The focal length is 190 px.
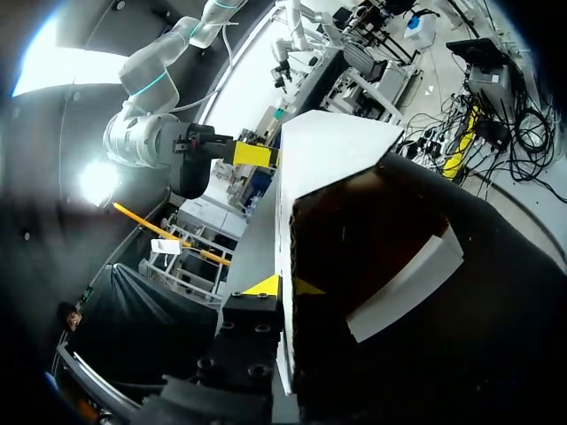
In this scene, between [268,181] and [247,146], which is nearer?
[247,146]

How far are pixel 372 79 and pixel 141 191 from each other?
16.059 ft

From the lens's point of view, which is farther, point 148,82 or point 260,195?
point 260,195

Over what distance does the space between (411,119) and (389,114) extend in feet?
0.754

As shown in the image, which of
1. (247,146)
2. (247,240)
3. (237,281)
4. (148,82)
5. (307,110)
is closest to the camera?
(247,146)

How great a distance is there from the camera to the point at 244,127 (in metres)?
4.484

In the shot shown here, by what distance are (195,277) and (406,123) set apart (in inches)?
137.47

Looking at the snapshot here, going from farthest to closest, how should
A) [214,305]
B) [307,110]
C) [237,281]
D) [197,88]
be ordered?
[197,88] → [214,305] → [307,110] → [237,281]

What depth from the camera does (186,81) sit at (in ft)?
10.609

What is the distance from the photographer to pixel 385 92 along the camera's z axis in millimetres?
1203

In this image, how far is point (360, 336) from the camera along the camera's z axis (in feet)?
0.318

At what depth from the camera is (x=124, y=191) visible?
9.511ft

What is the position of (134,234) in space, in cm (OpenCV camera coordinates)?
(-349.0, 60.5, 327.4)

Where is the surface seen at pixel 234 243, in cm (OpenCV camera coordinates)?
(-115.7, 82.0, 412.7)

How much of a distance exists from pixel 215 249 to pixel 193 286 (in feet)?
3.655

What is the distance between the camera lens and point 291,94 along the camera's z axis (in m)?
3.992

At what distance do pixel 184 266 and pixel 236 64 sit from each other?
15.869ft

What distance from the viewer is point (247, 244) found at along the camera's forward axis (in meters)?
0.614

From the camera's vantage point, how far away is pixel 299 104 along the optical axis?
1.218 meters

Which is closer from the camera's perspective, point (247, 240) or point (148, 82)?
point (148, 82)

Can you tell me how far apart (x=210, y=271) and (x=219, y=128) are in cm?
356.4

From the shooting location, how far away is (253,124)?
4.441m

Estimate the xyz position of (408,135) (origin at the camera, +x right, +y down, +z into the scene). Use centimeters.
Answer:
(92.5, -54.0, 110.0)
